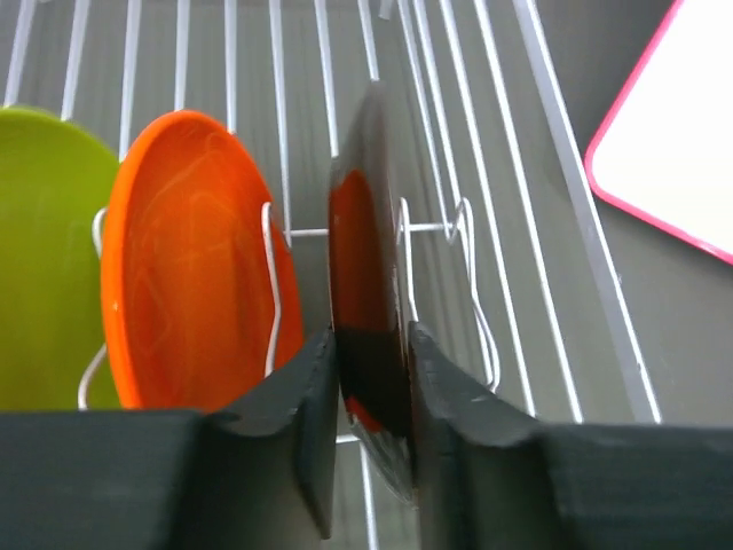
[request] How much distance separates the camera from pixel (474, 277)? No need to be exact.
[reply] Approximately 11in.
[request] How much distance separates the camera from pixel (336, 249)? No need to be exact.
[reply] Approximately 5in.
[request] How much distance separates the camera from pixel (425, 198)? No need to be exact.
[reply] Approximately 11in.
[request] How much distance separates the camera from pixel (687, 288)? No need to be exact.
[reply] Approximately 12in.
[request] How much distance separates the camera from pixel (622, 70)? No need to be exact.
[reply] Approximately 14in.
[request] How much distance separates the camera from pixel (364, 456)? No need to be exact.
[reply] Approximately 9in.
